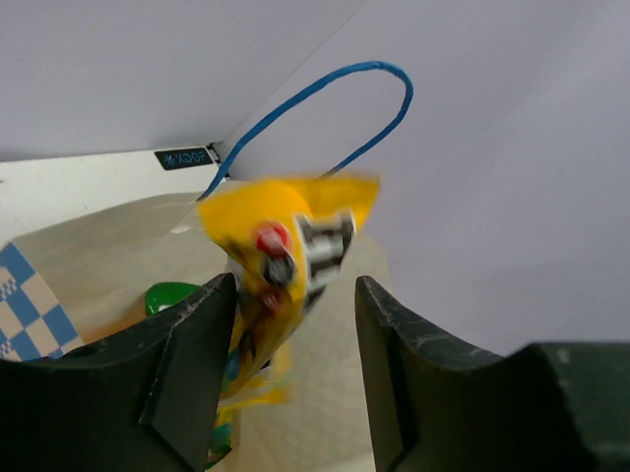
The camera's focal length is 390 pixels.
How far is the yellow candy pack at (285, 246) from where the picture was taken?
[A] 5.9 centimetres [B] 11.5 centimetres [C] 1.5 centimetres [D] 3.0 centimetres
[B]
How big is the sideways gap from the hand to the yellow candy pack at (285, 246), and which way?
left 0.1 centimetres
